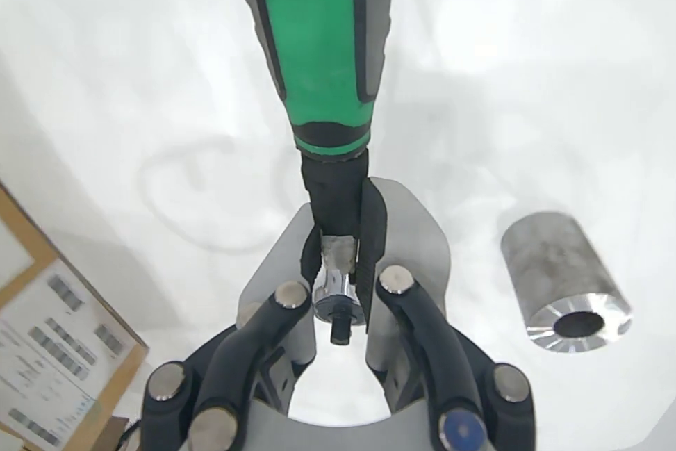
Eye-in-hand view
Question: Seen from the camera, which is farther off, the cardboard box seen at (x=28, y=361) or the short metal cylinder seen at (x=572, y=305)? Answer in JSON.
Answer: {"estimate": "cardboard box"}

Question: Jaw opening for the short metal cylinder seen at (x=572, y=305)? I need it in inches. Answer in JSON.
Answer: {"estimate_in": 1.5}

Question: Before I go further, how long is the short metal cylinder seen at (x=572, y=305)? I need it in inches. Answer in JSON.
Answer: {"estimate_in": 2.4}

